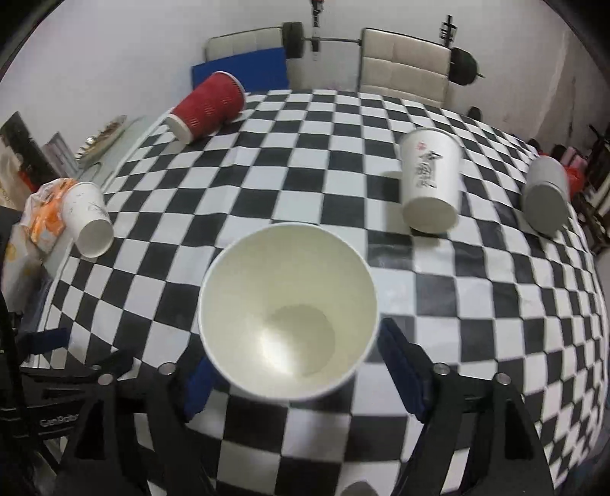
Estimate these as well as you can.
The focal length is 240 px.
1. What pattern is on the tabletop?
Black and white checks
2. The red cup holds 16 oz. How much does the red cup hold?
16 oz
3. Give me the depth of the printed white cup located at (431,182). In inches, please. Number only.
6.6
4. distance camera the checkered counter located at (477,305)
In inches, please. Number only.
6.6
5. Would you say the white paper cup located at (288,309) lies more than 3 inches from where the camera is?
Yes.
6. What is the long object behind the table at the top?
It is a barbell with dark weights.
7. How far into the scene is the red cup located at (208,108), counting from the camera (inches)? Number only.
11.0
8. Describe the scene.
Several cups are spread across a table, with a pale one held open end toward the camera between dark gripper fingers. Behind the table are cream-coloured chairs and a barbell against a light wall. Assorted clutter sits along the left and right edges.
